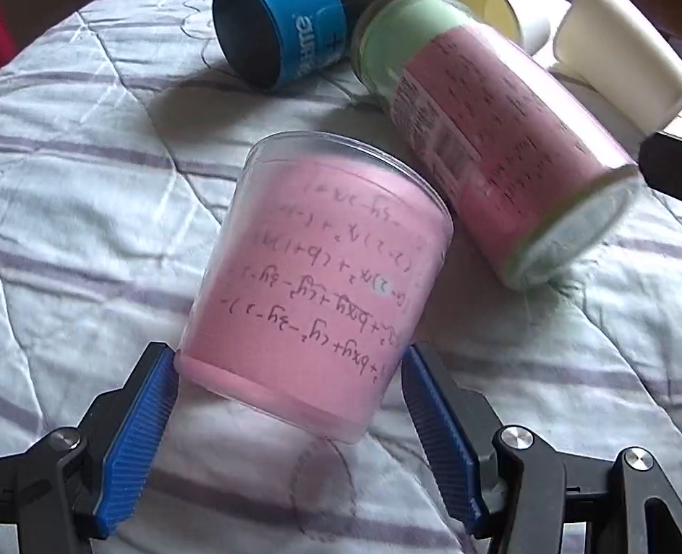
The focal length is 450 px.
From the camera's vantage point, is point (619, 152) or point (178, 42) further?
point (178, 42)

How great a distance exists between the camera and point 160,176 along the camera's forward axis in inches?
7.27

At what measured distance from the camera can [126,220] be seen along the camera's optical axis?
171mm

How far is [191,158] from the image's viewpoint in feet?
0.627

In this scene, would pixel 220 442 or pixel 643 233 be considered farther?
pixel 643 233

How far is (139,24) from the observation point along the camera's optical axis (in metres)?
0.254

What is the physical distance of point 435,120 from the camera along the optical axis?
0.156 m

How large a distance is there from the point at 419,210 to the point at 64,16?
136.5 cm

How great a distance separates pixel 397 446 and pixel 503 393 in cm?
4.2

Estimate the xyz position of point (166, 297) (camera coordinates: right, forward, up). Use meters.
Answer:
(-0.064, 0.155, -0.008)

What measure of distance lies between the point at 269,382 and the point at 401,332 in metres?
0.037

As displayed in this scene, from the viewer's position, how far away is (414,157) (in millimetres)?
200

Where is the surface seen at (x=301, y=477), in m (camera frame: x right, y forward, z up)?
(-0.011, 0.129, -0.063)

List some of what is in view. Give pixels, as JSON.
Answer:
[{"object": "clear cup", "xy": [317, 280]}]

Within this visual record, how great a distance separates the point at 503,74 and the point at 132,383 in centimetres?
15.1

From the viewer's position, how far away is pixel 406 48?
6.49 inches

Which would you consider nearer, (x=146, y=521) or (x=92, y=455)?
(x=92, y=455)

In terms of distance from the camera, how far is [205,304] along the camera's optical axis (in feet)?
0.344
